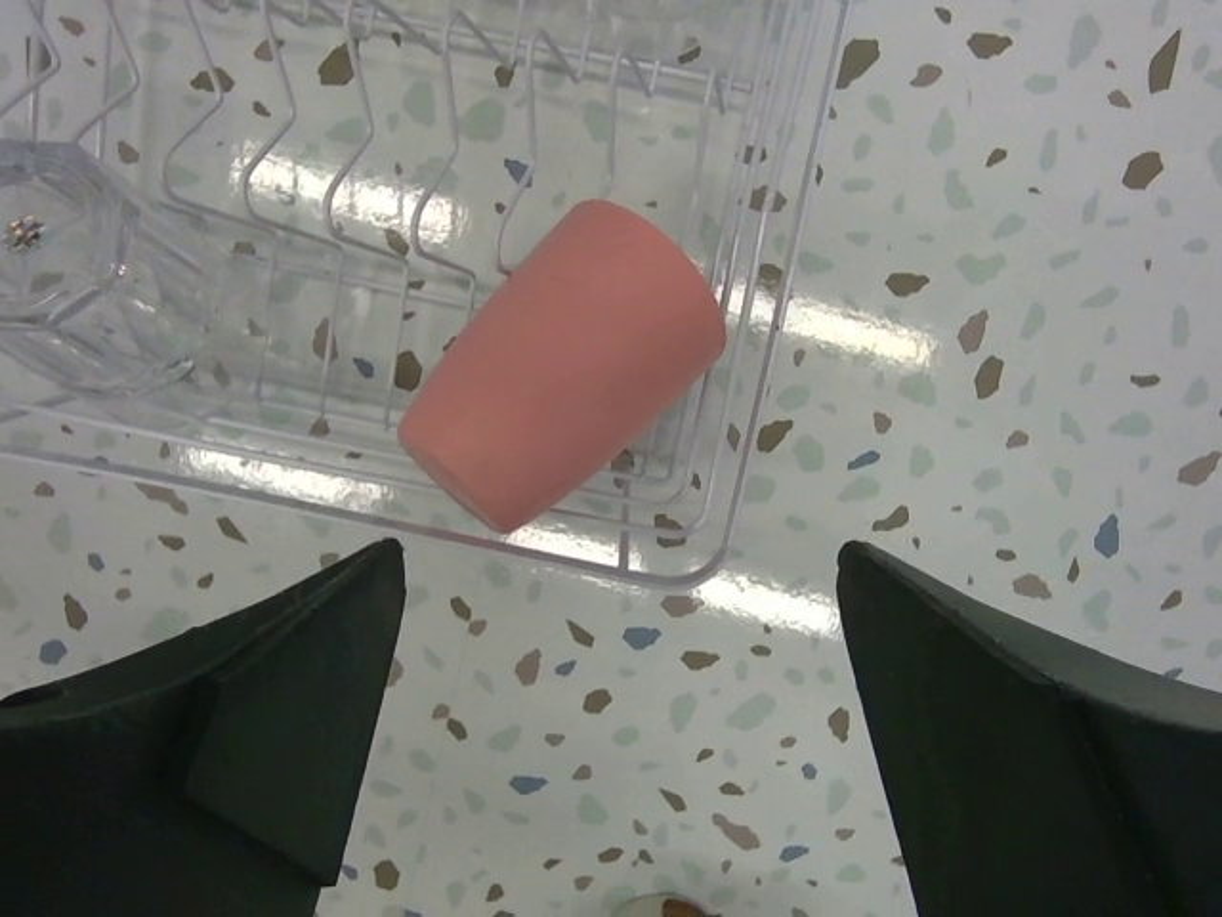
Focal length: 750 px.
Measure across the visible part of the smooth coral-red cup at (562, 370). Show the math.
True size ≈ 7.2 cm
Opposite edges: (490, 298), (632, 440)
Size in the image = √((632 - 490)² + (440 - 298)²) = 201 px
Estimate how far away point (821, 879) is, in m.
0.407
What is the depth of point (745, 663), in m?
0.384
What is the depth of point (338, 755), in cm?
11.6
